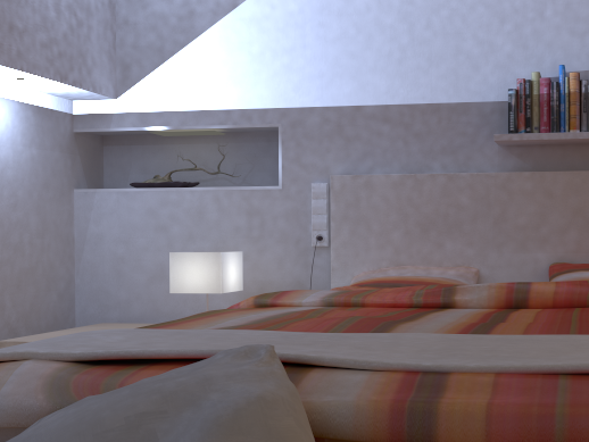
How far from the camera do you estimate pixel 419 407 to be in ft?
4.90

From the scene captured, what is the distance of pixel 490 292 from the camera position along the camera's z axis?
3.26 m

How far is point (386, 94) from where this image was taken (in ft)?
14.8

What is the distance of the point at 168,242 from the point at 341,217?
868 millimetres

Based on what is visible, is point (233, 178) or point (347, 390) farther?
point (233, 178)

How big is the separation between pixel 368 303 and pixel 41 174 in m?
1.95

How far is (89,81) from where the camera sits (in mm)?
4630

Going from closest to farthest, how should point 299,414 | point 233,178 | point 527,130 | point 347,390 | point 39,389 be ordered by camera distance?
point 299,414, point 347,390, point 39,389, point 527,130, point 233,178

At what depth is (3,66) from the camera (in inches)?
157

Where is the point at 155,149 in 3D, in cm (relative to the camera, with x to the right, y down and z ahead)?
(-69, -35, 515)

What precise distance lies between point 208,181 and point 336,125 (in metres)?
0.82

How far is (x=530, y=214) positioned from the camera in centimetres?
422

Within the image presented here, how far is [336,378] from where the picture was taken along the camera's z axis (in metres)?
1.62

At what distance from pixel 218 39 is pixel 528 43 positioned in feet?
4.65

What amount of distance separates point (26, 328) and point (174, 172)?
1018 mm

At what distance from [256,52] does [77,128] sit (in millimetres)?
945

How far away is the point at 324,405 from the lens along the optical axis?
154 centimetres

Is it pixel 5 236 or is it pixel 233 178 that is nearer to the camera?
pixel 5 236

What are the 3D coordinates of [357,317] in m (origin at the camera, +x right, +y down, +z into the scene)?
(0.16, 0.24, 2.51)

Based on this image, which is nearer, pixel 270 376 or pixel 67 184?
pixel 270 376

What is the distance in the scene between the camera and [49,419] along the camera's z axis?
1.47 metres

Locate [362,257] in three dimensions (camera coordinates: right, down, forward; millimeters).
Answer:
(298, 160, 4425)

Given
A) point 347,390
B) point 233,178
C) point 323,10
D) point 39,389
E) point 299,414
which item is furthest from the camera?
point 233,178
